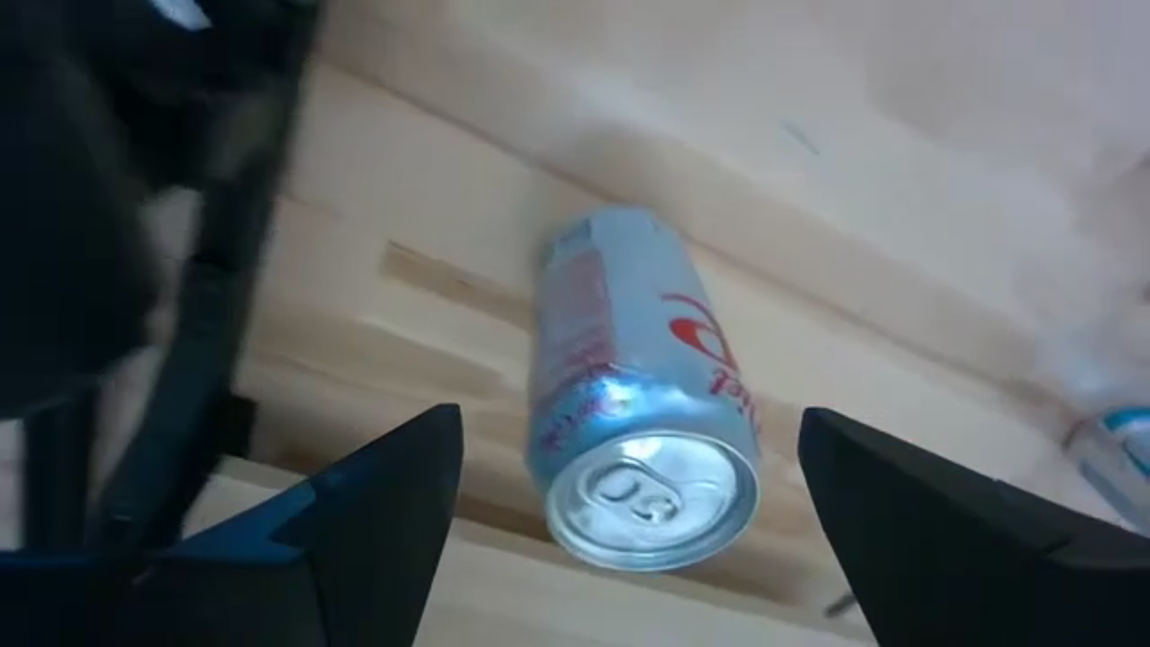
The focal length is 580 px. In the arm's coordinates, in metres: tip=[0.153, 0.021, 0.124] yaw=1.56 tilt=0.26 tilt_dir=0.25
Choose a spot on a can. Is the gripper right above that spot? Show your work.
Can: at (644, 421)
Spot straight below the gripper: (583, 176)
Gap right in the image ≈ 0.006 m
Gap up in the image ≈ -0.016 m
Image right, in the arm's axes = (cos(yaw), sin(yaw)) = (cos(1.56), sin(1.56)) = (0.011, 1.000)
Image up, in the arm's axes = (-sin(yaw), cos(yaw)) = (-1.000, 0.011)
Move = gap right × image right + gap up × image up = 0.006 × (0.011, 1.000) + (-0.016) × (-1.000, 0.011) = (0.016, 0.006) m
Target = tip + move = (0.153, 0.021) + (0.016, 0.006) = (0.169, 0.027) m
Distance to move = √(0.016² + 0.006²) = 0.017 m
Lined up (within 0.02 m)? 0.017 < 0.02, so yes
